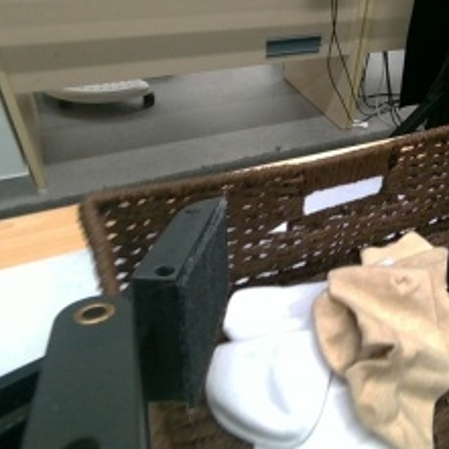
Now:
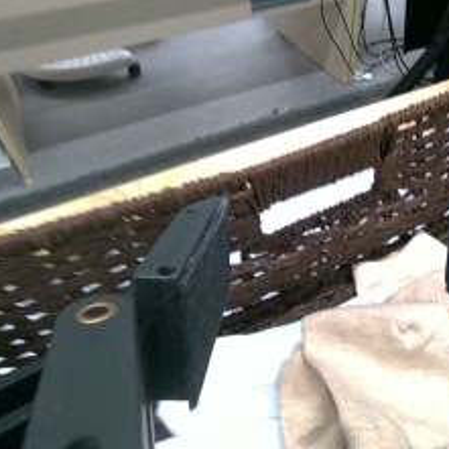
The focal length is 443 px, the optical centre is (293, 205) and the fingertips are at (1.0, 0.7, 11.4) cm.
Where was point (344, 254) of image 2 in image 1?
[355, 240]
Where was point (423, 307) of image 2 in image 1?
[413, 269]
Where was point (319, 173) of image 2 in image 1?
[347, 174]
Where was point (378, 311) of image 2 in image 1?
[382, 269]
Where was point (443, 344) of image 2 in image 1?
[425, 294]
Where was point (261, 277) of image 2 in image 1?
[298, 245]
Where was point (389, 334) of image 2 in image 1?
[388, 283]
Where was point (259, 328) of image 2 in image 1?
[291, 285]
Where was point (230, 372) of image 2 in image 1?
[272, 307]
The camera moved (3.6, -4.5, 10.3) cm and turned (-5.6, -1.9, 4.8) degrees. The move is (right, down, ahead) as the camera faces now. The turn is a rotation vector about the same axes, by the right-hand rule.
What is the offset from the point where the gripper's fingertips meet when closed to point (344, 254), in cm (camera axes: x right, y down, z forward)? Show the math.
In image 1: (355, 240)
Lens distortion: small
With the camera's turn undone = (355, 240) rotated by (5.6, 1.9, -4.8) degrees = (371, 191)
Parallax in y = 191 - 254 = -63 px
Pixels from centre = 191 - 205 = -14 px
Depth = (focal length * move down - pixels from centre * move ahead) / parallax = (443 * (-4.5) - (-14) * 10.3) / (-63) = (-1993.5 - (-144.2)) / (-63) = -1849.3 / (-63) = 29.4 cm
Right of the camera = (x - centre x) * depth / focal length = (344 - 293) * 29.4 / 443 = 3.4 cm
Down from the camera = (y - centre y) * depth / focal length = (254 - 205) * 29.4 / 443 = 3.3 cm
From the fingertips = (right, down, depth) - fingertips = (3.4, 3.3, 29.4) - (1.0, 0.7, 11.4) = (2.4, 2.6, 18.0) cm
Between the fingers? no
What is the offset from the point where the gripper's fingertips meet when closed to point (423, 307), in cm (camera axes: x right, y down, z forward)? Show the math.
In image 1: (413, 269)
Lens distortion: small
With the camera's turn undone = (413, 269) rotated by (5.6, 1.9, -4.8) degrees = (431, 215)
Parallax in y = 215 - 307 = -92 px
Pixels from centre = 215 - 205 = 10 px
Depth = (focal length * move down - pixels from centre * move ahead) / parallax = (443 * (-4.5) - 10 * 10.3) / (-92) = (-1993.5 - 103) / (-92) = -2096.5 / (-92) = 22.8 cm
Right of the camera = (x - centre x) * depth / focal length = (423 - 293) * 22.8 / 443 = 6.7 cm
Down from the camera = (y - centre y) * depth / focal length = (307 - 205) * 22.8 / 443 = 5.2 cm
From the fingertips = (right, down, depth) - fingertips = (6.7, 5.2, 22.8) - (1.0, 0.7, 11.4) = (5.7, 4.5, 11.4) cm
Between the fingers? no
